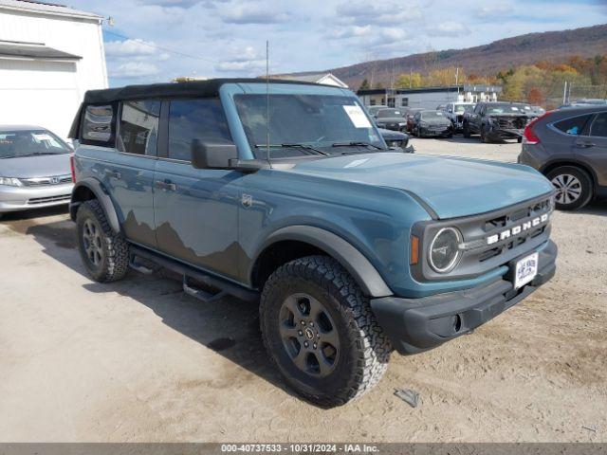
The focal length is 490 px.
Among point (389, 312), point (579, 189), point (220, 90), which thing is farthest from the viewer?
point (579, 189)

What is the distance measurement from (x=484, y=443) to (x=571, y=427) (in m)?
0.54

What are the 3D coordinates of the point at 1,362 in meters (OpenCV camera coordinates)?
(-2.22, 0.99, 3.61)

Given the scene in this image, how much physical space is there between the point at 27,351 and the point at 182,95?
232 cm

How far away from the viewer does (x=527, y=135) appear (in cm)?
809

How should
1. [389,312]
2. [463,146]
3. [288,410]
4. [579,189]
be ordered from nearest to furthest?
1. [389,312]
2. [288,410]
3. [579,189]
4. [463,146]

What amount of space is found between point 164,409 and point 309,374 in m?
0.92

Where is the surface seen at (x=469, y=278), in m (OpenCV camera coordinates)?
(0.91, 0.28, 2.69)

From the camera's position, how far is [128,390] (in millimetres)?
3227

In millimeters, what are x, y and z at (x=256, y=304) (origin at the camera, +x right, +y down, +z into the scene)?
(-435, 716, 4551)

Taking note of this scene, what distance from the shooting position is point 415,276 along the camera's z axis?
2.52 metres

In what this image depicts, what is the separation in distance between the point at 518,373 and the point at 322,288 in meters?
1.57

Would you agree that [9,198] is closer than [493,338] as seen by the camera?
No

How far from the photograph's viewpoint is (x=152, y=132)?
427cm

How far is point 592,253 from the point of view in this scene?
5.70m

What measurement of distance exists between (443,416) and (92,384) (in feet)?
7.49

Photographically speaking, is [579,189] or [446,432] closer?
[446,432]

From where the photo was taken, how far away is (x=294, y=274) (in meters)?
2.93

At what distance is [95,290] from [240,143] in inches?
102

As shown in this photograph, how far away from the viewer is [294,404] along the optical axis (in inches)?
120

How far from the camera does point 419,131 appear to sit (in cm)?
2333

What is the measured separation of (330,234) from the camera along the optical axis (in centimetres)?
276
